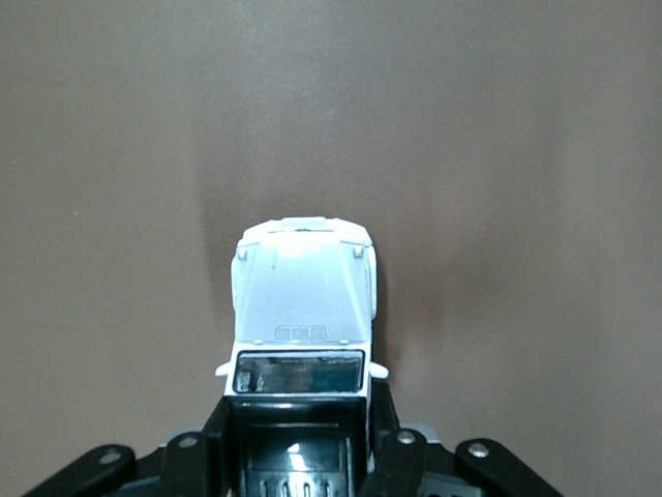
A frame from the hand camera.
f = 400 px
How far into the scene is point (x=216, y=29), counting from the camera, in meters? 0.153 meters.
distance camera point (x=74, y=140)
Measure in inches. 6.4 inches.
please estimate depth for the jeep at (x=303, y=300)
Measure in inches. 5.0 inches.
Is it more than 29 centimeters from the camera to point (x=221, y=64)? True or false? False.
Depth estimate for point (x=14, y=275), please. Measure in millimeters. 173 millimeters.
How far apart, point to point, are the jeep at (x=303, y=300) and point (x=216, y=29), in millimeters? 110 millimeters.
